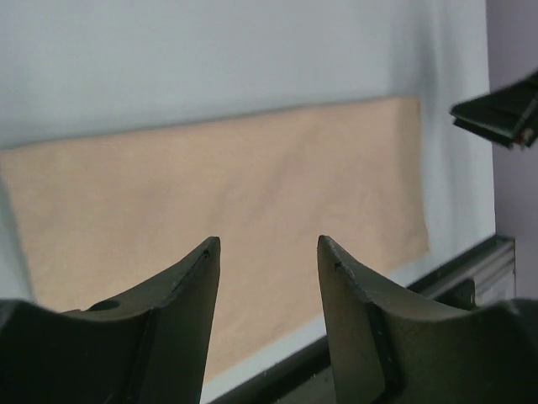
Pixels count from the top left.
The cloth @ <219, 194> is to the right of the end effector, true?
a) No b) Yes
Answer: a
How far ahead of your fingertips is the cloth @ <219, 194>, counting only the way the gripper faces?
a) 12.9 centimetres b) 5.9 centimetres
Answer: a
